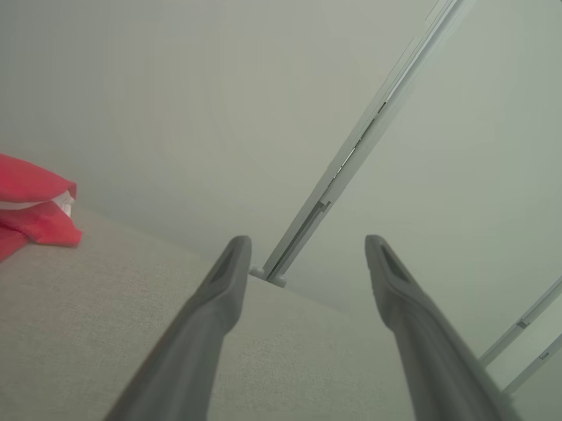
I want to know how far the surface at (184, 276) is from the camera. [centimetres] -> 39.9 centimeters
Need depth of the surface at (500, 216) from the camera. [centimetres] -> 84.5 centimeters
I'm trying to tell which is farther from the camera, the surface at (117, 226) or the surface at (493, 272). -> the surface at (493, 272)
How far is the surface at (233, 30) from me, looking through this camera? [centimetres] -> 59.6 centimeters
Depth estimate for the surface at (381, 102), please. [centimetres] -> 68.5 centimeters
